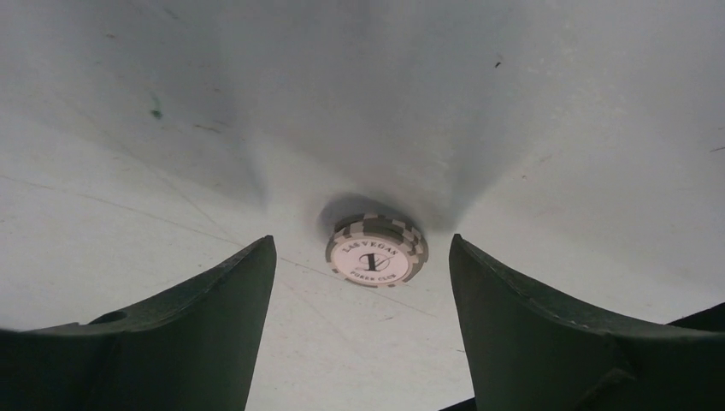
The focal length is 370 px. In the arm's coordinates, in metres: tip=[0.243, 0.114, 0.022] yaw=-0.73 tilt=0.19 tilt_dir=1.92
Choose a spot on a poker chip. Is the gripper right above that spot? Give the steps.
Poker chip: at (376, 253)
Spot straight below the gripper: (362, 244)
Error right in the picture ≈ 0.005 m
Error up in the picture ≈ -0.005 m
Picture right, in the arm's axes = (cos(yaw), sin(yaw)) = (cos(-0.73), sin(-0.73)) = (0.745, -0.667)
Picture up, in the arm's axes = (-sin(yaw), cos(yaw)) = (0.667, 0.745)
Move = error right × picture right + error up × picture up = 0.005 × (0.745, -0.667) + (-0.005) × (0.667, 0.745) = (0.000, -0.007) m
New position = tip + move = (0.243, 0.114) + (0.000, -0.007) = (0.243, 0.107) m
Length of the move = √(0.000² + (-0.007)²) = 0.007 m
Lined up (within 0.02 m)? 0.007 < 0.02, so yes
